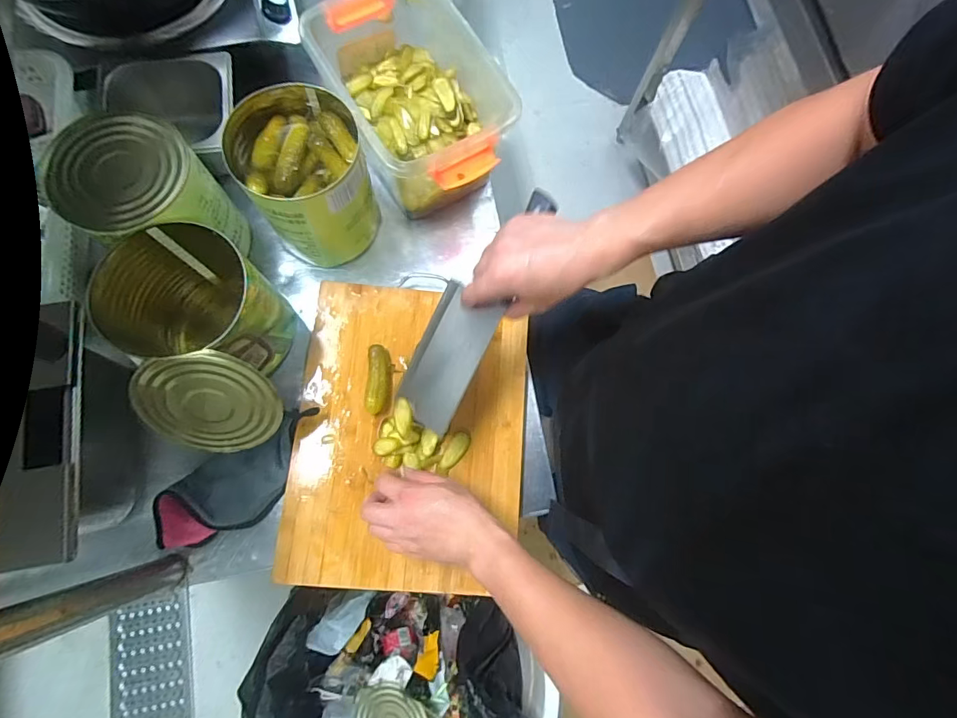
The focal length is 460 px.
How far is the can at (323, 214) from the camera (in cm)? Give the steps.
Endpoints: (249, 94), (365, 252)
Real size ≈ 25.7 cm
Size in pixels = sqrt((365 - 249)^2 + (252 - 94)^2) = 196 px
Depth = focal length * real size / size in pixels = 460 * 25.7 / 196 = 60.3 cm
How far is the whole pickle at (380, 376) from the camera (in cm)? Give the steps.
Endpoints: (381, 345), (376, 416)
Real size ≈ 9.5 cm
Size in pixels = sqrt((381 - 376)^2 + (416 - 345)^2) = 71 px
Depth = focal length * real size / size in pixels = 460 * 9.5 / 71 = 61.5 cm
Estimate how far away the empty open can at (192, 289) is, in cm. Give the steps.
Endpoints: (87, 289), (297, 315)
Real size ≈ 25.2 cm
Size in pixels = sqrt((297 - 87)^2 + (315 - 289)^2) = 212 px
Depth = focal length * real size / size in pixels = 460 * 25.2 / 212 = 54.7 cm
